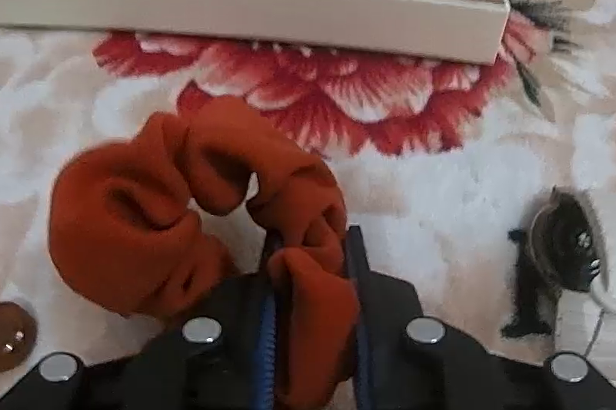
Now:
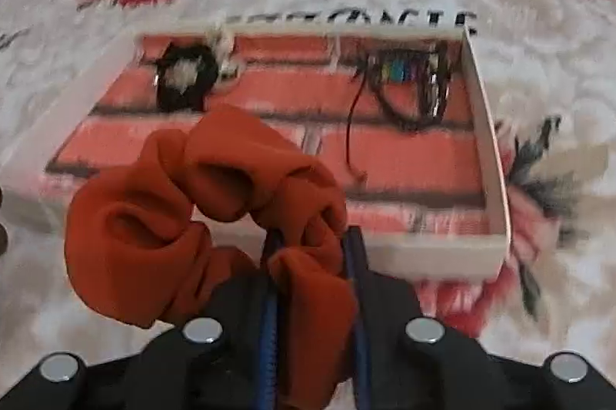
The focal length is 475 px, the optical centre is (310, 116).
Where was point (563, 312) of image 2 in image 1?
[566, 106]
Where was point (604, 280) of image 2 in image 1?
[603, 87]
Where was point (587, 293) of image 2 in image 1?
[588, 95]
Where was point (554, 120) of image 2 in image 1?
out of view
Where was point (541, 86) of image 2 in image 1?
out of view
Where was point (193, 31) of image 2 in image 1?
out of view
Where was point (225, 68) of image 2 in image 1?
out of view
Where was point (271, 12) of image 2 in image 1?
out of view
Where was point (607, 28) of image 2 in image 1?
out of view
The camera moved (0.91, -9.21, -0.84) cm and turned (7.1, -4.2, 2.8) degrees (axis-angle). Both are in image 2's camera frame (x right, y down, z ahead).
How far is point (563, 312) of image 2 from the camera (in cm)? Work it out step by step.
Same point in image 1: (566, 106)
Lens distortion: too large to triangulate
Depth: about 21.3 cm
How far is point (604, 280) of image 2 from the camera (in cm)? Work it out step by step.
Same point in image 1: (603, 87)
Lens distortion: too large to triangulate
Depth: about 22.2 cm
